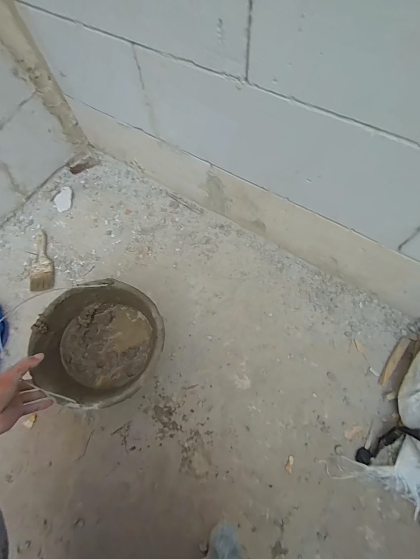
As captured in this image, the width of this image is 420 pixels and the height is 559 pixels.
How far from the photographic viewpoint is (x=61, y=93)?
78.9 centimetres

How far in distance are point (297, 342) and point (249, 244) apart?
0.989 ft

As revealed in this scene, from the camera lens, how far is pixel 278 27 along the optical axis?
33.7 cm

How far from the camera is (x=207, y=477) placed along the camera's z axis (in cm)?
55.5

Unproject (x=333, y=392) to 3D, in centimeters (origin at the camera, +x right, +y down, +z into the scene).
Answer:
(28.7, 26.2, 61.0)

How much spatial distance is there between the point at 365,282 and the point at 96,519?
0.78 m

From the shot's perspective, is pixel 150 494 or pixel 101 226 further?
pixel 101 226

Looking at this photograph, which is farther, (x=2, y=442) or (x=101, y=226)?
(x=101, y=226)

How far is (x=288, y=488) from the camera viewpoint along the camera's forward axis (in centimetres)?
53.8

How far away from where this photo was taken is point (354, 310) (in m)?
0.68

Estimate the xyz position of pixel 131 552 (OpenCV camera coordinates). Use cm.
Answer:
(-15.1, 52.6, 50.6)

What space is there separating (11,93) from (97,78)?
23.9cm

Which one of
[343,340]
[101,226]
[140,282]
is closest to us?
[343,340]

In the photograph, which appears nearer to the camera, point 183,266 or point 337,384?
point 337,384

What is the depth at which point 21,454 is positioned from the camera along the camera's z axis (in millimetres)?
596

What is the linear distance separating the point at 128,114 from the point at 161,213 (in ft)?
0.92

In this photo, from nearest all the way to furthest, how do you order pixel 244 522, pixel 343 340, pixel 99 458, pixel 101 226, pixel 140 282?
pixel 244 522 < pixel 99 458 < pixel 343 340 < pixel 140 282 < pixel 101 226

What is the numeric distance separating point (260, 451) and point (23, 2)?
1165 millimetres

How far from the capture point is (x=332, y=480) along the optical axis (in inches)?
20.99

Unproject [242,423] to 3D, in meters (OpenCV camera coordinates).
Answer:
(0.074, 0.324, 0.589)

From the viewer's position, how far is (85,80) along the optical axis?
696mm

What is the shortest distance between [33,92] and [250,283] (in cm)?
80.9

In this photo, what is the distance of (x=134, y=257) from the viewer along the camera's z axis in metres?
0.78
